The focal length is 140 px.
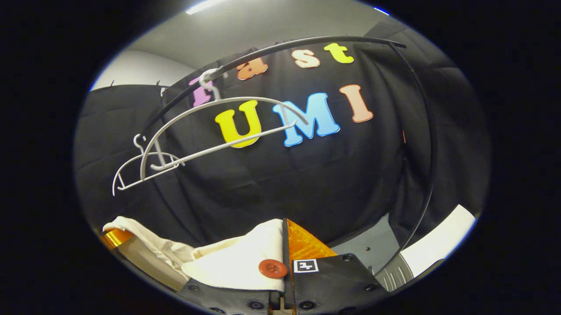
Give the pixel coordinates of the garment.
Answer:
(236, 264)

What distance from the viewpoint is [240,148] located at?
2.716 feet

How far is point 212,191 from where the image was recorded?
34.00 inches

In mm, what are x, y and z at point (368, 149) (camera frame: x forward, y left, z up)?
(816, -588, 84)

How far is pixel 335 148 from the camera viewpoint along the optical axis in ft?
2.702

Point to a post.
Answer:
[433,157]

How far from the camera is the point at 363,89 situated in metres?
0.738

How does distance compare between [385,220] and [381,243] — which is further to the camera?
[385,220]

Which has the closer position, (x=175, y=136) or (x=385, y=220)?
(x=175, y=136)

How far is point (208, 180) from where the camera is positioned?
846mm

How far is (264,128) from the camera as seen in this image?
2.669 feet

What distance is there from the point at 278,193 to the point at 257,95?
0.724 m

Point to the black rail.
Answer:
(306, 42)

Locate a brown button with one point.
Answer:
[272,267]

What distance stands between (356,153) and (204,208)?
1.169m

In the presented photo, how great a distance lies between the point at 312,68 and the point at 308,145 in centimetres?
61.0

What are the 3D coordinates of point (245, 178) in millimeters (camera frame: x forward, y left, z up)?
(855, 228, -125)

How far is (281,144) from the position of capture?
0.818 meters

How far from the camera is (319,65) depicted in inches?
28.55

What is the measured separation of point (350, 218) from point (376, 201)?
10.83 inches
